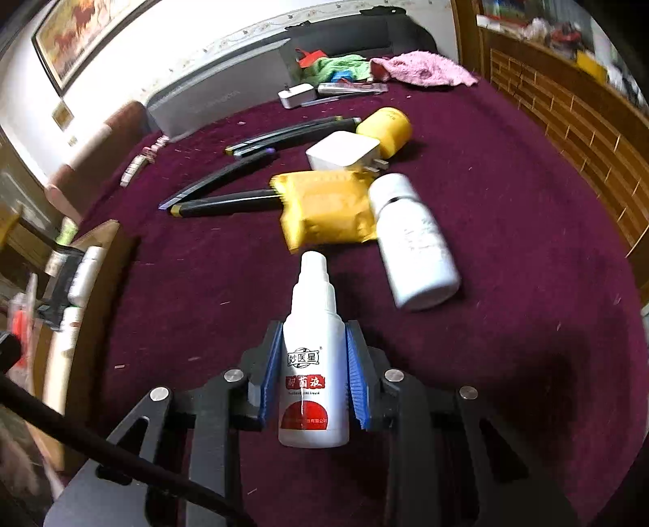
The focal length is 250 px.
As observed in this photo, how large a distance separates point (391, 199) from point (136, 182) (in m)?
0.465

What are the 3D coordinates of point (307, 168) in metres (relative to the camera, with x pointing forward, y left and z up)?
(0.219, 0.004, 0.090)

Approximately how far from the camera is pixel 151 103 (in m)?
1.117

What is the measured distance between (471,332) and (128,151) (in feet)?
6.063

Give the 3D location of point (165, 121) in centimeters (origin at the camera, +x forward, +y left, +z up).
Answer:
(36.7, 28.7, 28.4)

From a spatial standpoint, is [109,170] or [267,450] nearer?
[267,450]

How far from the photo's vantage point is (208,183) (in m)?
0.242

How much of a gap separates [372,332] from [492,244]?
3.84 inches

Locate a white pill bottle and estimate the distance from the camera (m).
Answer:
[413,244], 0.111 m

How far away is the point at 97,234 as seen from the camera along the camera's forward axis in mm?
233

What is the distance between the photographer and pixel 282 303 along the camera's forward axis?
152 mm

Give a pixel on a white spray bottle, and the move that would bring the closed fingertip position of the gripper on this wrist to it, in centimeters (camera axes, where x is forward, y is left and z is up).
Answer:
[314, 365], offset (-3.5, 0.0, -0.3)

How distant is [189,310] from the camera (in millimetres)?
170

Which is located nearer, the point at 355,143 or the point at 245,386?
the point at 245,386

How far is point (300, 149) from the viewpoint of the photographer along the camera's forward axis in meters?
0.242

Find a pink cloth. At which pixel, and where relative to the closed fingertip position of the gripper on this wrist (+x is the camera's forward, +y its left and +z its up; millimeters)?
(421,69), offset (115, -153, 315)

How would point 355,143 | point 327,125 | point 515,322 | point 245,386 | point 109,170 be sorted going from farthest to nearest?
point 109,170 > point 327,125 > point 355,143 > point 515,322 > point 245,386

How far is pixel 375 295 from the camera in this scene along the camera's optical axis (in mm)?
138

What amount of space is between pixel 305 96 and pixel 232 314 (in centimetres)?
31.9

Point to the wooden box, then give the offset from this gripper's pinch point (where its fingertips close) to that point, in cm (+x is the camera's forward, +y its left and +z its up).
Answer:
(106, 244), offset (7.9, 23.0, 6.2)

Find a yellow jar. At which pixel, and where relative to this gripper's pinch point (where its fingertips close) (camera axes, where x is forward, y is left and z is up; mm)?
[386, 126], offset (46, -60, 151)

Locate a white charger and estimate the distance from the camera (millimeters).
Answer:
(345, 150), 184 millimeters

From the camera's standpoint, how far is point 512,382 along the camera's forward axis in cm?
8.7
